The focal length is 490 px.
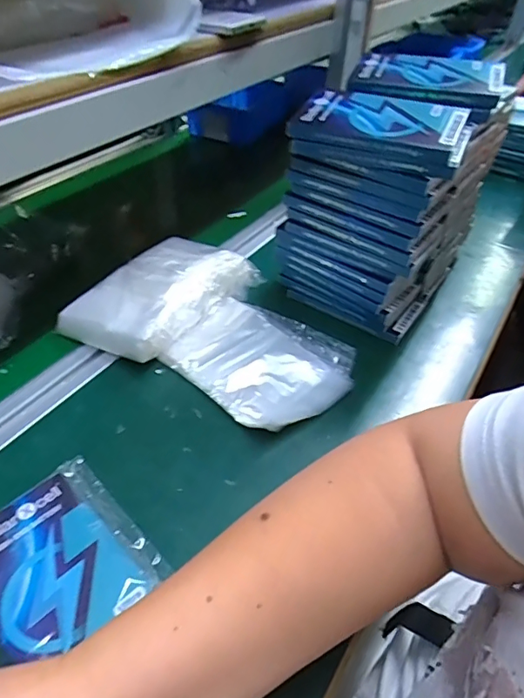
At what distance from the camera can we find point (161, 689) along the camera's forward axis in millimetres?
182

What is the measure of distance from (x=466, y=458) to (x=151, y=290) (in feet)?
1.142

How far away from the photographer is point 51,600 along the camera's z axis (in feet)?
0.942

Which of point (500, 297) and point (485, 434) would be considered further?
point (500, 297)

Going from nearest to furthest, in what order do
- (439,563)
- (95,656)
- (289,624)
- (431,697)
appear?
(95,656), (289,624), (439,563), (431,697)

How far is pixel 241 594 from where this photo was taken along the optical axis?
0.665 ft

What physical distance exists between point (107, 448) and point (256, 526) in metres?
0.208

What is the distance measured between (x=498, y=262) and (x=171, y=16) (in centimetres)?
47.0

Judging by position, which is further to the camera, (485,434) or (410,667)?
(410,667)

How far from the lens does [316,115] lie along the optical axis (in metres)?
0.403

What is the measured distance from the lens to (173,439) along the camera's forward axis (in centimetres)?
40.6

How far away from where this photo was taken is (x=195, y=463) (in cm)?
39.1

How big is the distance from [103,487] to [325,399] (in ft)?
0.651

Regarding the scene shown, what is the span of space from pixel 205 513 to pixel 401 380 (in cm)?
22.2

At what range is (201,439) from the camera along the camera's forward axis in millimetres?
406

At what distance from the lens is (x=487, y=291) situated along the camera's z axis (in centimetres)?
57.9

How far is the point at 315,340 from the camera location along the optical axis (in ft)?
1.583

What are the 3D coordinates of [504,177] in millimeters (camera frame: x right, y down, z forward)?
(400, -283, 802)

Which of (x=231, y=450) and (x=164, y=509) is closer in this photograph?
(x=164, y=509)

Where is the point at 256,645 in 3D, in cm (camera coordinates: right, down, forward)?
(-0.2, 12.2, 20.0)

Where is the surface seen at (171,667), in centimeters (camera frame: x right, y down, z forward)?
(-3.5, 12.1, 18.5)

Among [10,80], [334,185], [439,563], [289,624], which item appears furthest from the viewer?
[334,185]

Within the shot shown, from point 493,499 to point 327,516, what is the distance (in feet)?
0.231
